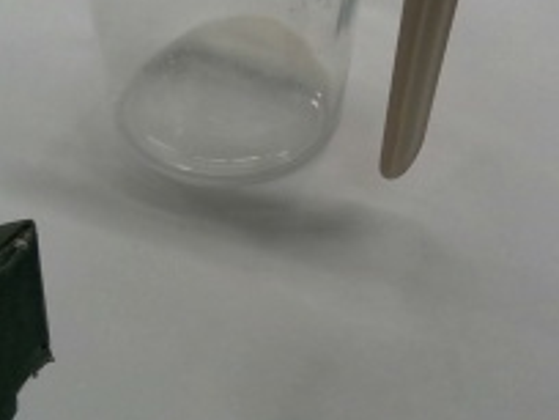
**Question:** What distance is pixel column 231, row 182 from the camera at (cm)?
**Answer:** Approx. 18.9 cm

**Question:** Estimate how far from the lens pixel column 486, row 119 is. Measure in cm.
**Answer:** Approx. 21.5 cm

**Question:** How far back is pixel column 478, row 61 relative to pixel column 530, row 262, as seen by the camera (cm)?
**Answer:** Approx. 6.0 cm

**Question:** Camera-wise, pixel column 557, row 396 or pixel column 154, row 166, which is closer?
**Answer:** Pixel column 557, row 396

**Question:** the depth at pixel column 50, row 229 (cm)?
**Answer:** Approx. 17.3 cm

